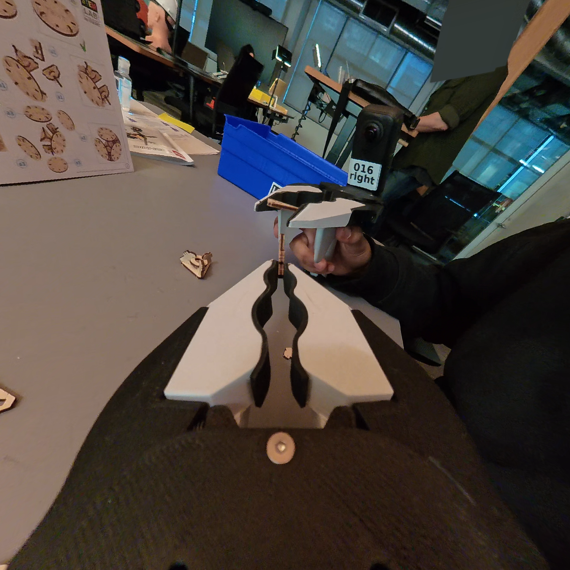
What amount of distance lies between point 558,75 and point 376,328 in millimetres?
4826

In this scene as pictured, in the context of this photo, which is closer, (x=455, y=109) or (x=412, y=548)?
(x=412, y=548)

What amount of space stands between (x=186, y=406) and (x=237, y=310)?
3.9 centimetres

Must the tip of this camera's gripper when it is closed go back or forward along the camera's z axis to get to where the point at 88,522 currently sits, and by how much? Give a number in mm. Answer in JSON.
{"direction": "back", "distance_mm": 112}

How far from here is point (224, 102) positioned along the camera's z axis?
6.672ft

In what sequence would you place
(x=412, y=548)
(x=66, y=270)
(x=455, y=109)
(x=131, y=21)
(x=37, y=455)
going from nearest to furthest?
1. (x=412, y=548)
2. (x=37, y=455)
3. (x=66, y=270)
4. (x=131, y=21)
5. (x=455, y=109)

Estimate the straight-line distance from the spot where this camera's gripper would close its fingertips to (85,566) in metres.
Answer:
0.133

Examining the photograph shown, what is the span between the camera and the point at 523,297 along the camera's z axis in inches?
9.90

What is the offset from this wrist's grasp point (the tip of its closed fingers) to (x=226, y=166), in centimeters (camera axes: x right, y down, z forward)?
(-11.3, -21.6, 31.1)

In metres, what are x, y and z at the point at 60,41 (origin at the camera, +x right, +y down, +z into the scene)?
(-0.218, -0.237, 0.233)

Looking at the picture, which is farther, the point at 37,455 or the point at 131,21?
the point at 131,21

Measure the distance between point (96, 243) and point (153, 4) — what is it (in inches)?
112.37

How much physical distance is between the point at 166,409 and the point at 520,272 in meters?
0.382

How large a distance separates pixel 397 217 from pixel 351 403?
2566mm

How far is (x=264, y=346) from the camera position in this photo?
3.12 inches

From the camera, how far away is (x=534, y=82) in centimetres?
370.8

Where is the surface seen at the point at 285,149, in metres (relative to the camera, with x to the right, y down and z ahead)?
(0.001, -0.338, 0.597)

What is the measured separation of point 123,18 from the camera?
0.297 m

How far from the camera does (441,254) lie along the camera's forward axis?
3.828 meters

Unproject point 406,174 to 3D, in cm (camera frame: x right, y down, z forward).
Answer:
(87.6, -79.9, 172.3)

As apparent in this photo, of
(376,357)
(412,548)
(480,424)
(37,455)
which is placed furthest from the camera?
(480,424)

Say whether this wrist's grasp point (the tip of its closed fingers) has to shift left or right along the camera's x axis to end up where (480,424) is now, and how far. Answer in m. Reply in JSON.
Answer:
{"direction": "right", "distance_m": 0.172}

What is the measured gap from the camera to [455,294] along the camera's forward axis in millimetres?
349

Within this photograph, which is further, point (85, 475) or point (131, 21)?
point (131, 21)

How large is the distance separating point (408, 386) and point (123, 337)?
176 millimetres

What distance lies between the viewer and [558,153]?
4024mm

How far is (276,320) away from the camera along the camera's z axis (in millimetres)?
247
